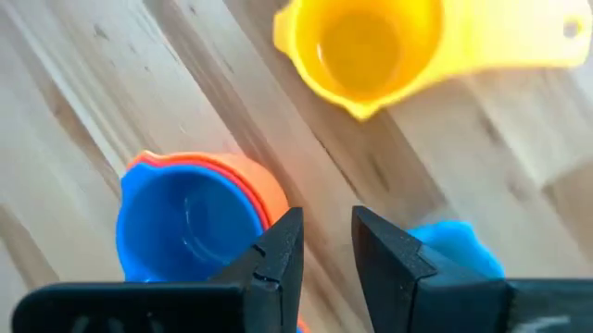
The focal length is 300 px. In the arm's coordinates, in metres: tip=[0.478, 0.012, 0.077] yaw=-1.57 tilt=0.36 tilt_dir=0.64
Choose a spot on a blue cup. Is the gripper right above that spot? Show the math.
Blue cup: pixel (190, 222)
Where the gripper would land: (349, 189)
Offset right in the image ≈ -0.092 m
Offset up in the image ≈ -0.019 m
Image right, in the arm's axes = (cos(yaw), sin(yaw)) = (cos(-1.57), sin(-1.57)) = (0.001, -1.000)
Image up, in the arm's axes = (-sin(yaw), cos(yaw)) = (1.000, 0.001)
Move = offset right × image right + offset up × image up = -0.092 × (0.001, -1.000) + (-0.019) × (1.000, 0.001) = (-0.019, 0.092) m
New position = tip + move = (0.478, 0.012) + (-0.019, 0.092) = (0.459, 0.104) m
Length of the move = √((-0.019)² + 0.092²) = 0.094 m
Lined up (within 0.02 m)? 0.094 ≥ 0.02, so no
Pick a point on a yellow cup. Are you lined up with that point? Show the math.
Yellow cup: pixel (357, 46)
Where the gripper would land: (349, 189)
Offset right in the image ≈ 0.004 m
Offset up in the image ≈ 0.085 m
Image right, in the arm's axes = (cos(yaw), sin(yaw)) = (cos(-1.57), sin(-1.57)) = (0.001, -1.000)
Image up, in the arm's axes = (-sin(yaw), cos(yaw)) = (1.000, 0.001)
Move = offset right × image right + offset up × image up = 0.004 × (0.001, -1.000) + 0.085 × (1.000, 0.001) = (0.085, -0.004) m
New position = tip + move = (0.478, 0.012) + (0.085, -0.004) = (0.563, 0.008) m
Length of the move = √(0.085² + (-0.004)²) = 0.085 m
Lined up (within 0.02 m)? 0.085 ≥ 0.02, so no
